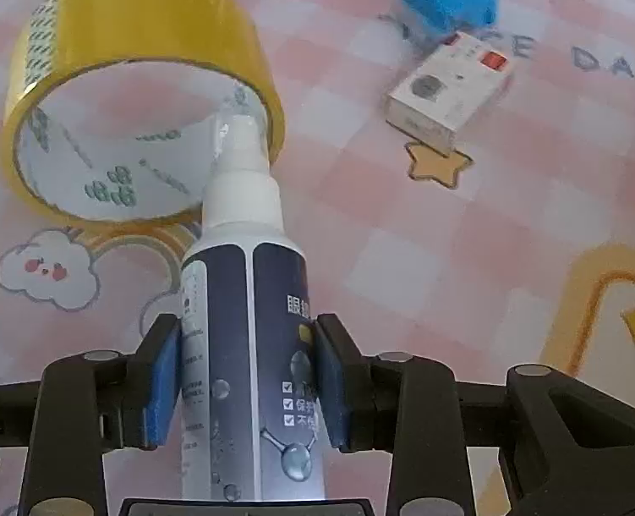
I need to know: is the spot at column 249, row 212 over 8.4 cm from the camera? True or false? True.
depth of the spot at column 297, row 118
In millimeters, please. 252 mm.
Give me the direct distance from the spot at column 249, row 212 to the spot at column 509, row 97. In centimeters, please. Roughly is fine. 16 cm.
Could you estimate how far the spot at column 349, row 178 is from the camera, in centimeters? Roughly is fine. 24 cm.
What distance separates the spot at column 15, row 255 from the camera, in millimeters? 217 mm.
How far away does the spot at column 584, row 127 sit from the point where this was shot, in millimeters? 249 mm.
